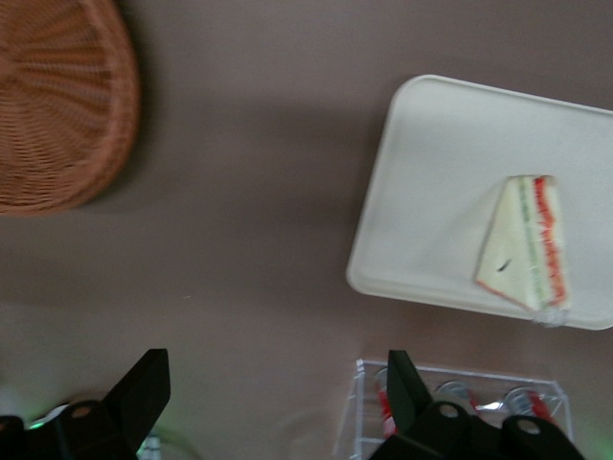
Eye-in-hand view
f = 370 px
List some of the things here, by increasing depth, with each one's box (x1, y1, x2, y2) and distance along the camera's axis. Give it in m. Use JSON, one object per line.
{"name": "brown wicker basket", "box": [0, 0, 140, 216], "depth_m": 0.370}
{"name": "wrapped sandwich", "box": [476, 175, 570, 325], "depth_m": 0.377}
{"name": "white tray", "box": [348, 76, 613, 330], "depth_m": 0.397}
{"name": "red and silver can", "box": [435, 380, 477, 414], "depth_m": 0.566}
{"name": "red and silver can", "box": [503, 387, 554, 423], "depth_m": 0.572}
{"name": "clear plastic container", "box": [333, 359, 573, 460], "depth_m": 0.598}

